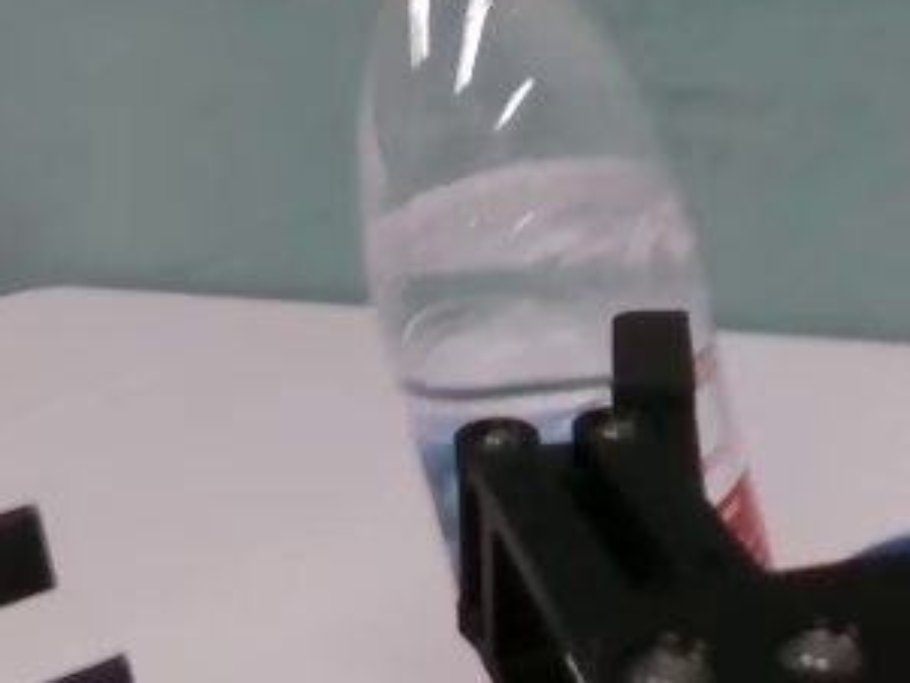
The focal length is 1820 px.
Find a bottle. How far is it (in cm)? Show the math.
Pixel: (521, 200)
Endpoints: (368, 250), (668, 179)
Size in the image = sqrt((668 - 368)^2 + (250 - 179)^2) = 308 px
Actual size: about 5.8 cm
Distance = focal length * actual size / size in the image = 1820 * 5.8 / 308 = 34.3 cm
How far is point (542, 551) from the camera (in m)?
0.130
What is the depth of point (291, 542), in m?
0.608
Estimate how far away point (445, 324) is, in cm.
33.1
